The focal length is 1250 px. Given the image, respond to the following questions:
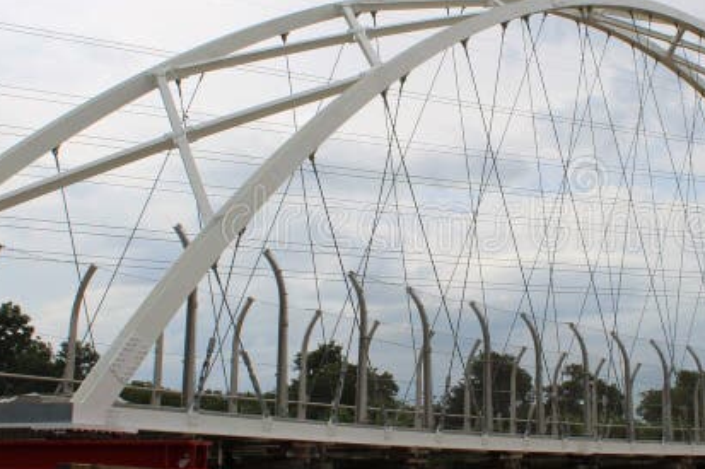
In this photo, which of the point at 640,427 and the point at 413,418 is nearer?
the point at 413,418

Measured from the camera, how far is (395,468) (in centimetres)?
2254

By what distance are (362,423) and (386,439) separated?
0.68 meters

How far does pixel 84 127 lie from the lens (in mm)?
23306

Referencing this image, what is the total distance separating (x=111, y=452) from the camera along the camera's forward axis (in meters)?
16.1

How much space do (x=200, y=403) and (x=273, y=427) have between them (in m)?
1.13

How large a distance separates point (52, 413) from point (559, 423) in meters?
14.7

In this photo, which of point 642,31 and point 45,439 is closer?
point 45,439

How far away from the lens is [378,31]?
27952mm

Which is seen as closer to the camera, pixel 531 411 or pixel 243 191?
pixel 243 191

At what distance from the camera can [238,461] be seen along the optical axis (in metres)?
20.2

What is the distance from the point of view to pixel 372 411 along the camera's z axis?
21971 millimetres

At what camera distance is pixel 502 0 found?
30818 mm

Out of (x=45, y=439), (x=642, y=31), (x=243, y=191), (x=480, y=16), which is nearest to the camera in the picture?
(x=45, y=439)

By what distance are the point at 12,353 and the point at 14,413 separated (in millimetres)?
37615

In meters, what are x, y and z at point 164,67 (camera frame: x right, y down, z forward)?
(-3.50, -3.15, 23.89)

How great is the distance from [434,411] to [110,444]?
8407mm

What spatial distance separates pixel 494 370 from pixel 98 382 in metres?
11.6

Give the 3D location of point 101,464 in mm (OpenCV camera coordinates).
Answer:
(-3017, 2789, 15625)

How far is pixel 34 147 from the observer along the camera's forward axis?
22715mm

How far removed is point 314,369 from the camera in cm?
2149

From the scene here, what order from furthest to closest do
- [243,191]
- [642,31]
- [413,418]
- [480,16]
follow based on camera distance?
1. [642,31]
2. [480,16]
3. [413,418]
4. [243,191]

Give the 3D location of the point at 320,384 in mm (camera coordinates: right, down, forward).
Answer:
(-544, 2593, 21848)
